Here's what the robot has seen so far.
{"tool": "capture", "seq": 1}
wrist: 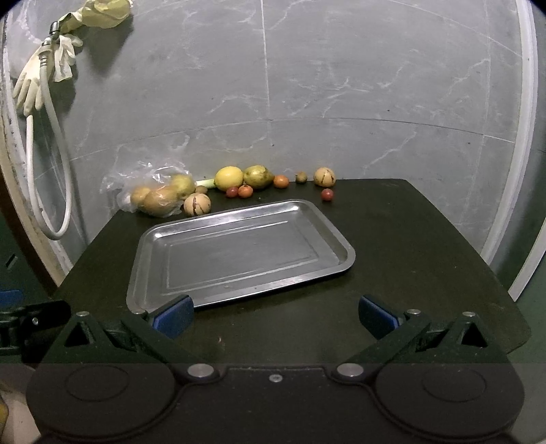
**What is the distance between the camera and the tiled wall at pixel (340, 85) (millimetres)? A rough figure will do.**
451 mm

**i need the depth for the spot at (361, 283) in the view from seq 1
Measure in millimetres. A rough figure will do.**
301 mm

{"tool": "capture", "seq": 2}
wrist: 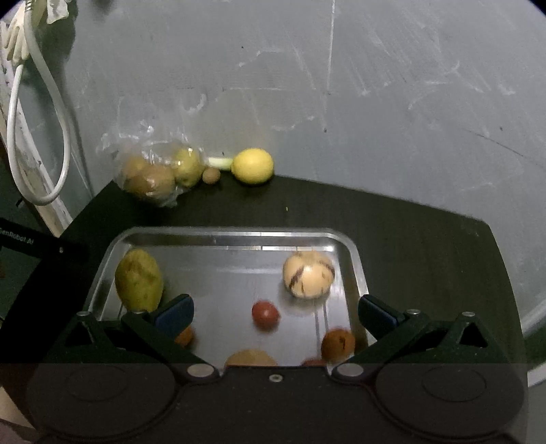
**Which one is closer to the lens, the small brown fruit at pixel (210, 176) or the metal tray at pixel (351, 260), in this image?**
the metal tray

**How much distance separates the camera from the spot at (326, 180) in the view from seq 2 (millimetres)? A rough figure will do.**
388 mm

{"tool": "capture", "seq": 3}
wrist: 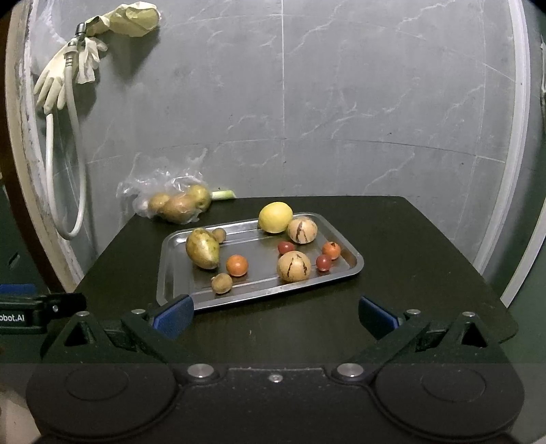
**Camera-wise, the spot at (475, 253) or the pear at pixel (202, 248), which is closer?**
the pear at pixel (202, 248)

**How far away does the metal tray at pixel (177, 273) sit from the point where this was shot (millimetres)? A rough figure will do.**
353 mm

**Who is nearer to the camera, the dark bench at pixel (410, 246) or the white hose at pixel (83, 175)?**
the dark bench

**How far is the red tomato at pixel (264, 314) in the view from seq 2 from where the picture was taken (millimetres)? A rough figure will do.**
222 mm

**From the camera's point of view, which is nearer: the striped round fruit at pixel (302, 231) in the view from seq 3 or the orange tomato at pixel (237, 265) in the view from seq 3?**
the orange tomato

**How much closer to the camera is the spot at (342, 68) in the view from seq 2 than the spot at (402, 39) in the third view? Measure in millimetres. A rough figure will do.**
128 mm

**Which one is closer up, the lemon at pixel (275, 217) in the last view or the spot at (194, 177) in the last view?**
the lemon at pixel (275, 217) in the last view

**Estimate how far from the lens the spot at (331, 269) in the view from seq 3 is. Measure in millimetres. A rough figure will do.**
345 mm

